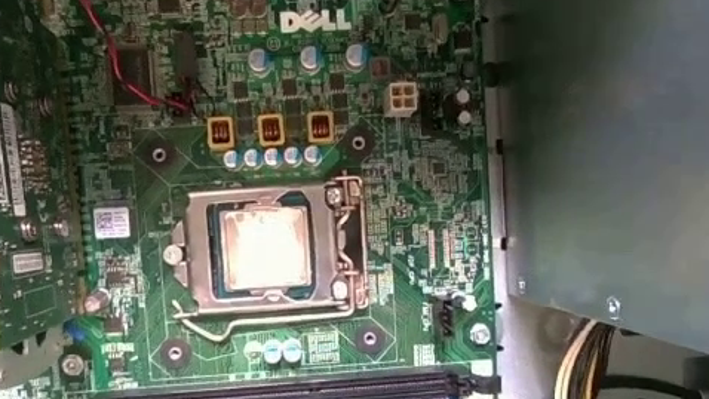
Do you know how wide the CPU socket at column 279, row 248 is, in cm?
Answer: 5.1
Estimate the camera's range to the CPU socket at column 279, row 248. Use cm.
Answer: 21.9
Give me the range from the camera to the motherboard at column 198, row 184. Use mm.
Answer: 221
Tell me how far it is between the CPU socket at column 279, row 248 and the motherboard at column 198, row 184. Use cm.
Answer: 3.9
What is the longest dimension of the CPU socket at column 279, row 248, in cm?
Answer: 7.3
